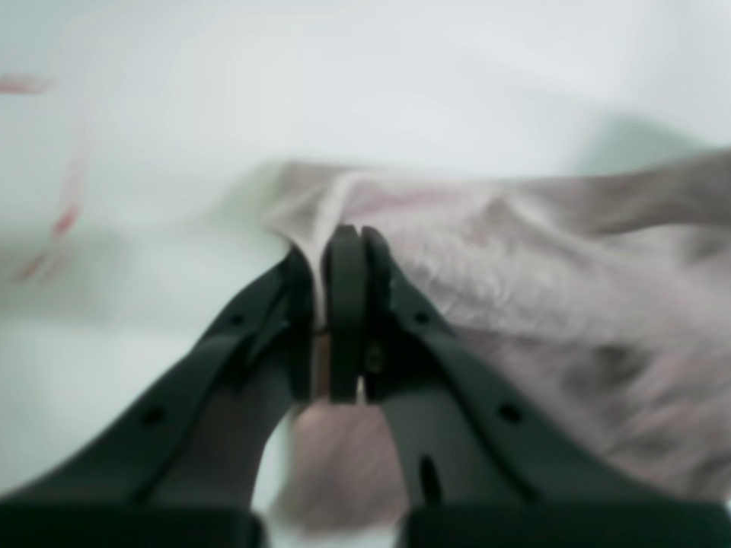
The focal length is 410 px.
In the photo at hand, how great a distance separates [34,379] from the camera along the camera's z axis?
0.706ft

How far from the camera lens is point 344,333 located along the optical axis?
0.094 m

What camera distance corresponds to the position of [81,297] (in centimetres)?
23.7

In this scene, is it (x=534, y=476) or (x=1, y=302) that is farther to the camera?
(x=1, y=302)

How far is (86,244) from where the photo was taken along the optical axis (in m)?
0.249

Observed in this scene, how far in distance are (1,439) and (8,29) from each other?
0.299 m

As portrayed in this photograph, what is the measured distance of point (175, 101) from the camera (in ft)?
0.977

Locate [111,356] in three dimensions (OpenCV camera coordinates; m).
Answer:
(-0.148, 0.048, 0.229)

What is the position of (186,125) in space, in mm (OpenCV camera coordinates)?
(-130, -108, 293)

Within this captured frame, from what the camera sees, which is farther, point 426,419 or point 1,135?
point 1,135

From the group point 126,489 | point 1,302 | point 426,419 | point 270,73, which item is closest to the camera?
point 126,489

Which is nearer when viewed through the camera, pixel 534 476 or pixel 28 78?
pixel 534 476

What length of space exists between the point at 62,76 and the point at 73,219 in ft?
0.395

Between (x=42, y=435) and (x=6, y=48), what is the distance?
0.283 metres

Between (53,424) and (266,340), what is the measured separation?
0.681ft

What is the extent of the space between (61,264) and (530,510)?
0.287 meters

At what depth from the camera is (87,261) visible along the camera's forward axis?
0.806 feet

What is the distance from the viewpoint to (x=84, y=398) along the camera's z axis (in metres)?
0.218

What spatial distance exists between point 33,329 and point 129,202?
97 millimetres

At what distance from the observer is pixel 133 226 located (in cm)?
26.1

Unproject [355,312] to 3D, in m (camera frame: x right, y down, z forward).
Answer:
(-0.002, 0.009, 0.094)

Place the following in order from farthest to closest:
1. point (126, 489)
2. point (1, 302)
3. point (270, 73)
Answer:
point (270, 73), point (1, 302), point (126, 489)

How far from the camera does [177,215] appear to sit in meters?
0.269
